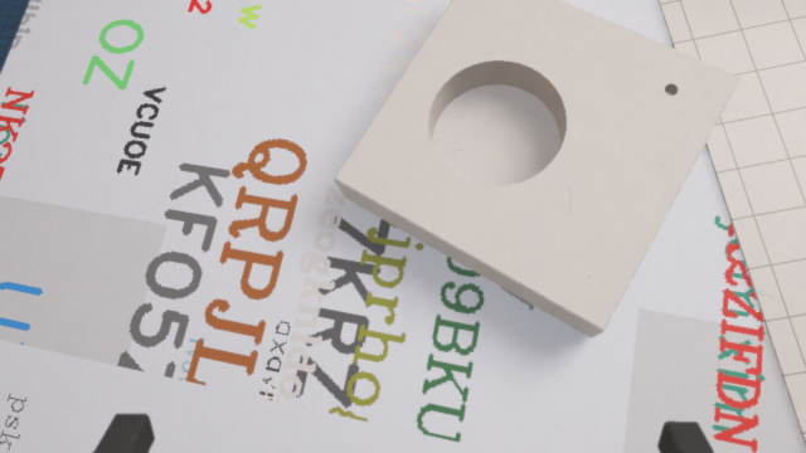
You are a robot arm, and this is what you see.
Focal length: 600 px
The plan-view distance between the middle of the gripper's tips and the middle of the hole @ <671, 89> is 4.9 inches.
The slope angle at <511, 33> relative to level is 0°.
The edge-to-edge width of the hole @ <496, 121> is 1.7 inches.
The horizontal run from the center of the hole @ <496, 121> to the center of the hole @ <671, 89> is 2.1 inches.
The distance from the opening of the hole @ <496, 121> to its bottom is 0.6 inches.
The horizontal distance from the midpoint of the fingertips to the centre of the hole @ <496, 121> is 3.7 inches.
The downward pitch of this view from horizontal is 73°.
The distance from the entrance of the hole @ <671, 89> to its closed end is 0.2 inches.
